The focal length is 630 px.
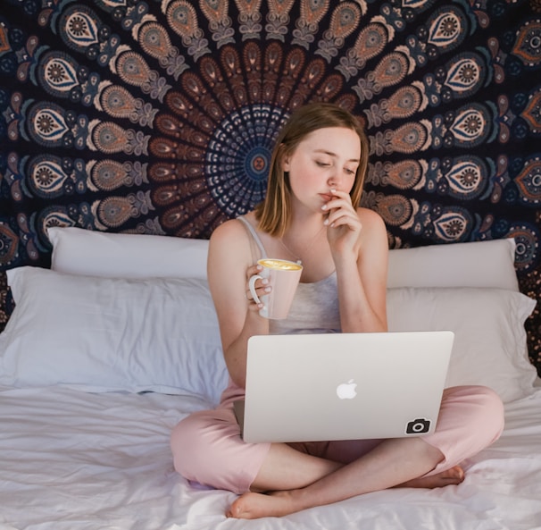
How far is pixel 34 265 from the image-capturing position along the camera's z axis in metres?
2.25

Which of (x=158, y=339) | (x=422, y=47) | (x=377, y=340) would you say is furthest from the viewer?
(x=422, y=47)

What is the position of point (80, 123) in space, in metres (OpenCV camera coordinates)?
(-0.66, -0.49, 2.19)

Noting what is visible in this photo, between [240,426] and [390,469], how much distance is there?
307 mm

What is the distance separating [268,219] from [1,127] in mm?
1095

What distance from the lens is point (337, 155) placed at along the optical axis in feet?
5.07

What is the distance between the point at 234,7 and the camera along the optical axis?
2.20 metres

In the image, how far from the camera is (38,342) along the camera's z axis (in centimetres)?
183

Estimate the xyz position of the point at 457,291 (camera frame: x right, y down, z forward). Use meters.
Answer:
(0.59, 0.08, 1.98)

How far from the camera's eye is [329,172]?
5.08 ft

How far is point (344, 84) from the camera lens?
7.36 feet

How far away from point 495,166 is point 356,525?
5.14ft

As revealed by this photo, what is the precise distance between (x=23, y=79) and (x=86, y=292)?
0.81m

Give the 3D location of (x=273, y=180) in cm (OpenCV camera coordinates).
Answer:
(1, -23, 170)

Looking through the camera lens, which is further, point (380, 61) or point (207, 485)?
point (380, 61)

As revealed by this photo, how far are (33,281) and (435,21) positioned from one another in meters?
1.62

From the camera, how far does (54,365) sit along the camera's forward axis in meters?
1.80

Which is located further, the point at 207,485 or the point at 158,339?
the point at 158,339

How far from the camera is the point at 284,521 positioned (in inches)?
44.4

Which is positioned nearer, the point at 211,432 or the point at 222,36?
the point at 211,432

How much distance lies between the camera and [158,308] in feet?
6.31

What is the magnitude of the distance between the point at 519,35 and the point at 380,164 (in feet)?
2.14

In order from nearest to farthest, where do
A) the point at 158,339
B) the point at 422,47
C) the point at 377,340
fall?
1. the point at 377,340
2. the point at 158,339
3. the point at 422,47
